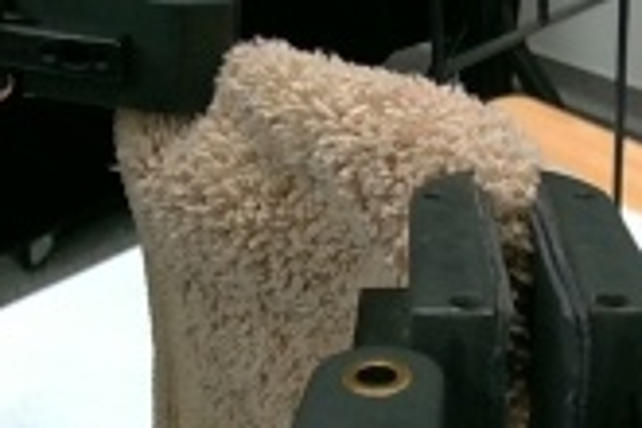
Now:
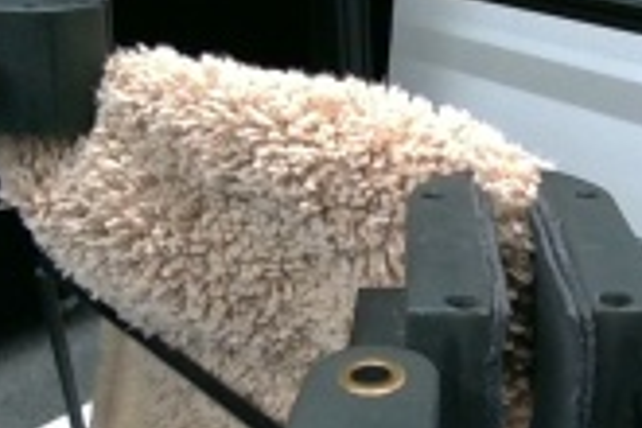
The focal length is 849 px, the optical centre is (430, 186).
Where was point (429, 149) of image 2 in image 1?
moved
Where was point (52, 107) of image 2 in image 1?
moved
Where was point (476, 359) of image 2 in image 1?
on the gripper
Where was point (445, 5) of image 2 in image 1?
out of view
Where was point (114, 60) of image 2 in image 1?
moved
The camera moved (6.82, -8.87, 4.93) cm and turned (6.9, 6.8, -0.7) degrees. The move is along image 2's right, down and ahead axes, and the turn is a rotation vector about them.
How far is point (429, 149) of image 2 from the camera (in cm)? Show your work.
Same point in image 1: it moved, so can't triangulate
Depth ≈ 13.0 cm
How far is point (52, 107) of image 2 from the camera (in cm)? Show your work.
Same point in image 1: it moved, so can't triangulate
Depth ≈ 15.1 cm
